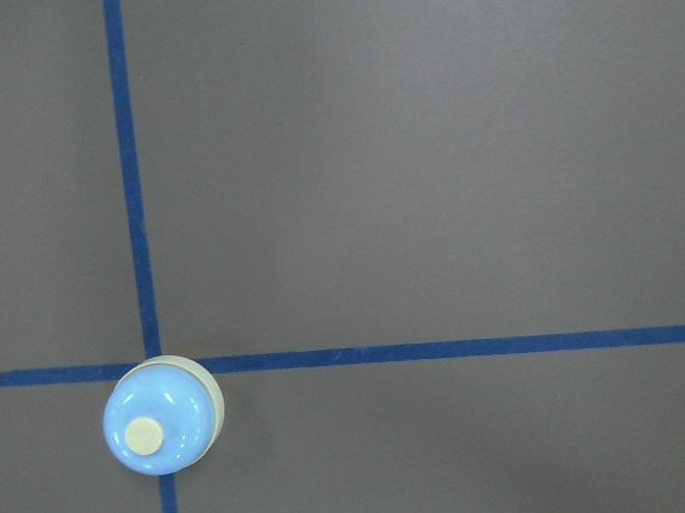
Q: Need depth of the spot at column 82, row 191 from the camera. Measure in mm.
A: 324
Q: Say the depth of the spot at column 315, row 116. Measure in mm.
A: 316
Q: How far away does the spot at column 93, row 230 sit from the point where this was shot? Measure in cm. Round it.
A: 33
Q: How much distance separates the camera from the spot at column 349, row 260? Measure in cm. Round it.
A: 32
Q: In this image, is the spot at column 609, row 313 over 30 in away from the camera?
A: no
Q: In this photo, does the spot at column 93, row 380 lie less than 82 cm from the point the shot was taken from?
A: yes
